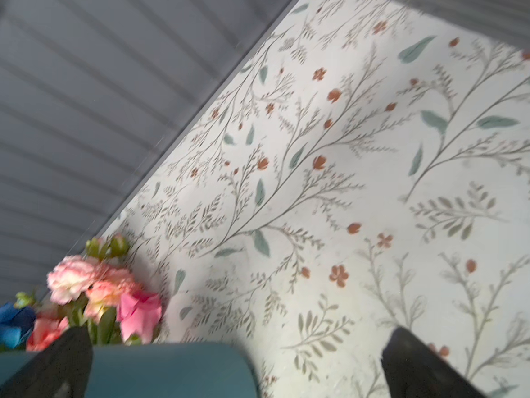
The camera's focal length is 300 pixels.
### Which way, left or right, should a helper shove the pink flower at pixel (138, 317), as seen by the camera, so the gap between it and the gripper grows?
left

### For which would a laser rangefinder at the camera measure a longer light flight time: the pink flower at pixel (138, 317) or the blue cylinder at pixel (168, 395)?
the pink flower

### Would shoving the blue cylinder at pixel (168, 395) leftward bring it closer to the middle of the picture?
no

